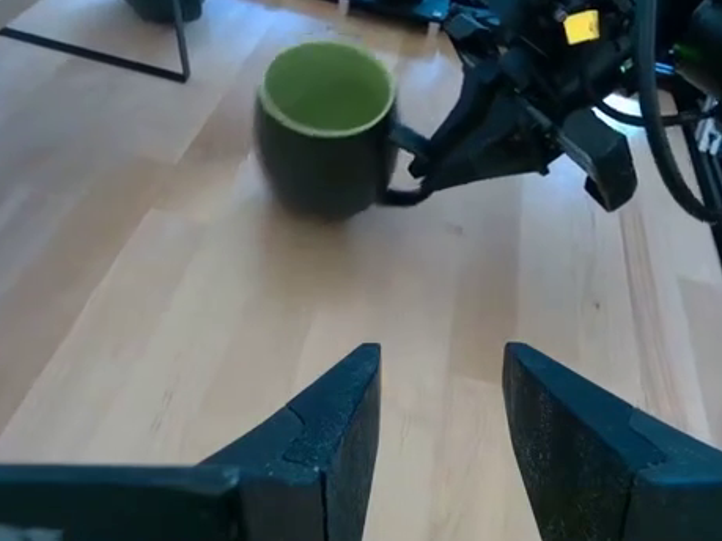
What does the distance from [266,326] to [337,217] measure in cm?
9.2

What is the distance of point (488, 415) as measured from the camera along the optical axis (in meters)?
0.32

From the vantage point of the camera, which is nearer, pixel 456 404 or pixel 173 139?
pixel 456 404

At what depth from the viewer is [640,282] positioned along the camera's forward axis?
0.40 metres

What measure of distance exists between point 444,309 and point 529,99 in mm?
153

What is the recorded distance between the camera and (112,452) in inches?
11.11

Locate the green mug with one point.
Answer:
(326, 126)

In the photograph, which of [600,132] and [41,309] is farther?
[41,309]

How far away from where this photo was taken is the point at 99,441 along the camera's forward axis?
0.28m

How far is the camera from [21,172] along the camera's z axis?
1.281 feet

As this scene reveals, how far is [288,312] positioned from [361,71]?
0.558 ft

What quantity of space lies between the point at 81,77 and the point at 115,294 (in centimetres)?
23.9

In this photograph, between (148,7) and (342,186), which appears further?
(148,7)

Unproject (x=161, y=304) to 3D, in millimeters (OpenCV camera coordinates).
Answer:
(-129, 22, 339)

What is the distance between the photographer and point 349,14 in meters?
0.59

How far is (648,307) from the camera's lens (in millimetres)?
388

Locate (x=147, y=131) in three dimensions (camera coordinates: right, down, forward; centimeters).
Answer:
(-17.7, -11.6, 43.3)

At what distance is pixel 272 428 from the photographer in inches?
2.68
